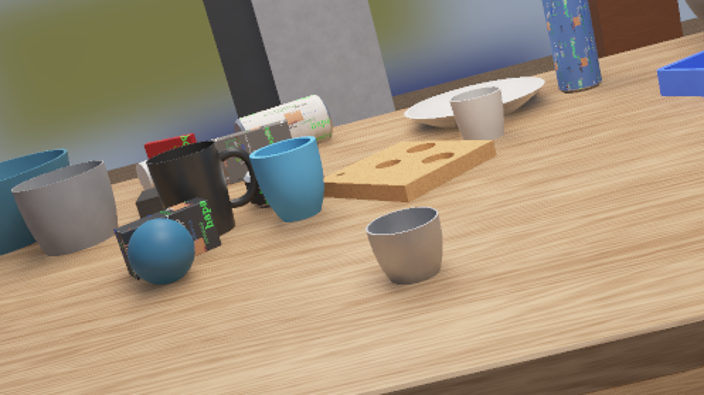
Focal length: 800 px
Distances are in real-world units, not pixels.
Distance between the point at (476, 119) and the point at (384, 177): 153 mm
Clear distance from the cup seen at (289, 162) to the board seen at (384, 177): 18 mm
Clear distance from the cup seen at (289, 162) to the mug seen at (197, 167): 15 mm
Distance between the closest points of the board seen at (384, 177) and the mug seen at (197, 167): 58 mm
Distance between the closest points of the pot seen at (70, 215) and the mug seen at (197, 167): 108 mm
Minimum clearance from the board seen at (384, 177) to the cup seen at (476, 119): 36 mm
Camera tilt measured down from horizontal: 15 deg
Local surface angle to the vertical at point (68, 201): 3 deg
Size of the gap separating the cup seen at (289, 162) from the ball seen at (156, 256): 95 mm
